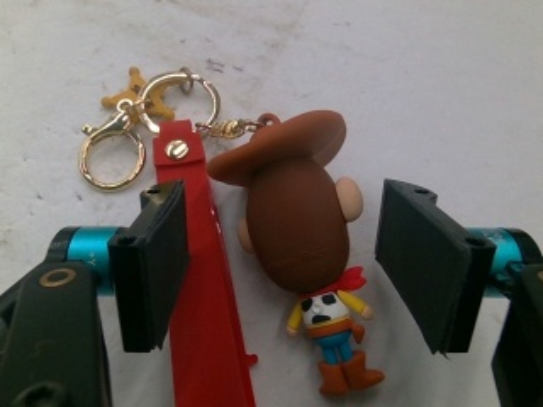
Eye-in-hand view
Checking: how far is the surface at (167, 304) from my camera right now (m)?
0.078

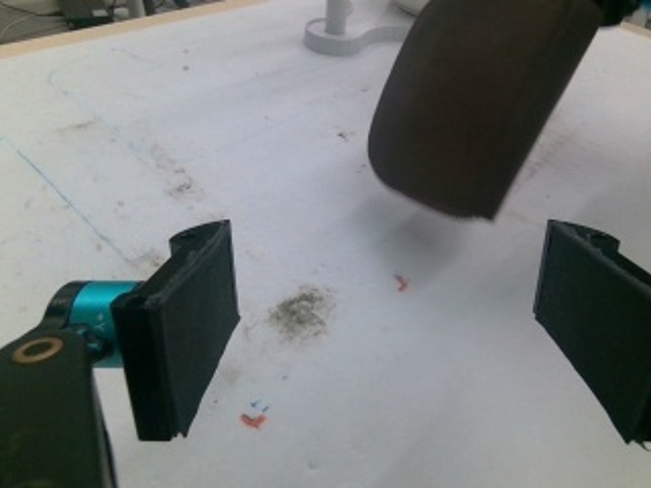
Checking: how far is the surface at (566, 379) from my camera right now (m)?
0.194

